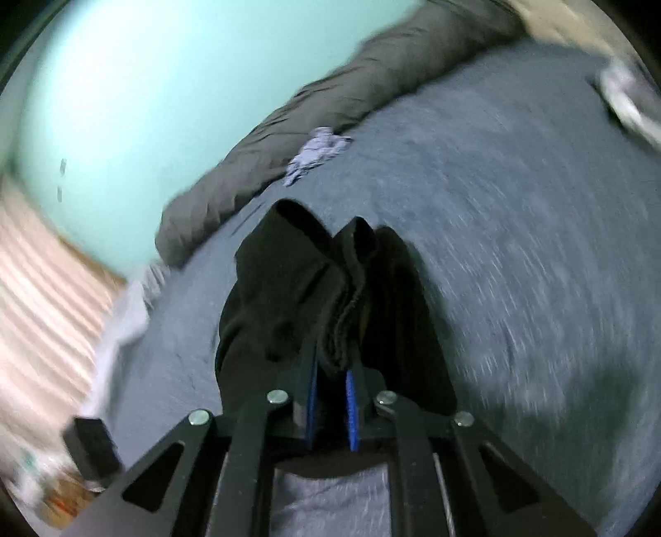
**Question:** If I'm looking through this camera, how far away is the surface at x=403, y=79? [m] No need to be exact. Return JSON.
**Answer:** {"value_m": 0.53}

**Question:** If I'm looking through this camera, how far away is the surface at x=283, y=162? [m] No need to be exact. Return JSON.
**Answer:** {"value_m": 0.73}

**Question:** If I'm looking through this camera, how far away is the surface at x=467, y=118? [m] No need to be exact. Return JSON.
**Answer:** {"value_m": 0.35}

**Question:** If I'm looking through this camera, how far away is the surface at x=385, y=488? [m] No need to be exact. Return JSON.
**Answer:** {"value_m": 0.14}

